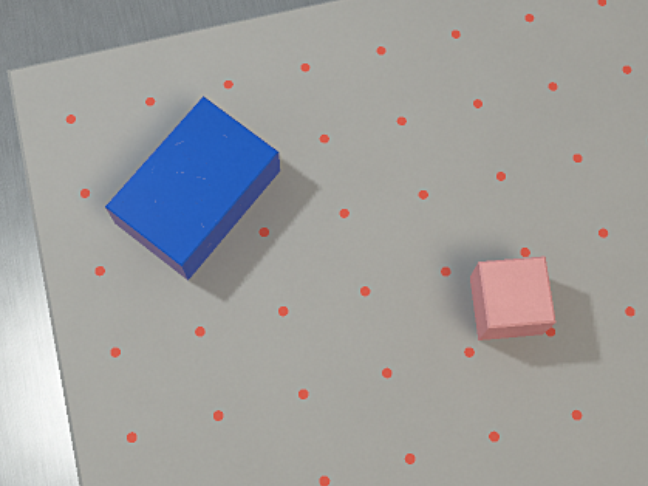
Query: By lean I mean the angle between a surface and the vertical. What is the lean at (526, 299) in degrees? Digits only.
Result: 90
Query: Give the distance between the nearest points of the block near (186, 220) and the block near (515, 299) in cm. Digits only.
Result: 10.8
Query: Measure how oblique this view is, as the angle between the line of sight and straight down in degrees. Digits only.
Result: 16
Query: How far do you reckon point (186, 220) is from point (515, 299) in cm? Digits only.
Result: 15.6
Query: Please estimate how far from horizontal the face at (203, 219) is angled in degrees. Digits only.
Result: 0
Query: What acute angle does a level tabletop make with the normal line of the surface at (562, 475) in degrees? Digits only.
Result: 90
